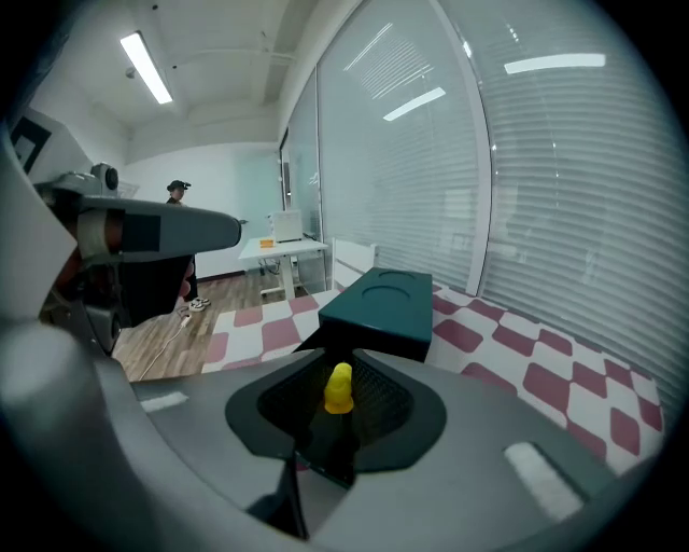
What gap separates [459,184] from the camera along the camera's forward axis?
343 mm

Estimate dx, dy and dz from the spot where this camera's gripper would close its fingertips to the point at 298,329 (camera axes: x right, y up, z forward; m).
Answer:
(-0.074, -0.049, 0.173)

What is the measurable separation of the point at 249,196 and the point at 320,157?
2.152 meters

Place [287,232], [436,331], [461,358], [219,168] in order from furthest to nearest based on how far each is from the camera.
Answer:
[219,168] > [287,232] > [436,331] > [461,358]

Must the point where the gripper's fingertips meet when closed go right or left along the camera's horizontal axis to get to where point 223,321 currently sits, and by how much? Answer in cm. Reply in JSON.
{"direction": "left", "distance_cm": 24.4}

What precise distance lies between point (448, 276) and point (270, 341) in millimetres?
479

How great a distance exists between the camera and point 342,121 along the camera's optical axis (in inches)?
27.57

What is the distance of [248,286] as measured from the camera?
2.233 meters

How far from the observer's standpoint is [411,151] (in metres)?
0.435

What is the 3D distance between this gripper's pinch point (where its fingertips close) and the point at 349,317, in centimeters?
8.5

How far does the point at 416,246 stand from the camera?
0.520 m

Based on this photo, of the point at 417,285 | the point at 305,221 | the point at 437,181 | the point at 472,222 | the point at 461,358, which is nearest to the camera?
the point at 461,358

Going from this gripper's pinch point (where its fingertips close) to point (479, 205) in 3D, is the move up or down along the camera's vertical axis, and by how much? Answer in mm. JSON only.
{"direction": "up", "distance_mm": 217}

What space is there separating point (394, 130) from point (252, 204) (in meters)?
2.840

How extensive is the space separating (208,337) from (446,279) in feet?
5.747

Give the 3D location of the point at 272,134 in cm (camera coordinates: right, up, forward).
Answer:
(-130.6, 255.5, 232.8)

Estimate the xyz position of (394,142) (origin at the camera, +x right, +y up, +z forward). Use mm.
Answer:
(182, 466, 480)

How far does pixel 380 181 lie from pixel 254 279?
2549mm

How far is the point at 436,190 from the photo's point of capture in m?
0.406

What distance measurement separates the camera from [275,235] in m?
1.254

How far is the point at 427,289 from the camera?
0.258 metres

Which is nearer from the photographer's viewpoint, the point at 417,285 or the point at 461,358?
the point at 461,358

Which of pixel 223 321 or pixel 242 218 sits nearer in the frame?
pixel 223 321

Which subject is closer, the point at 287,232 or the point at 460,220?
the point at 460,220

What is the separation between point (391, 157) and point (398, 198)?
0.161m

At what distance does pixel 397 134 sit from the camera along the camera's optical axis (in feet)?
1.498

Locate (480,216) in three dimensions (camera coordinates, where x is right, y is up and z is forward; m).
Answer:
(0.332, 0.137, 0.315)
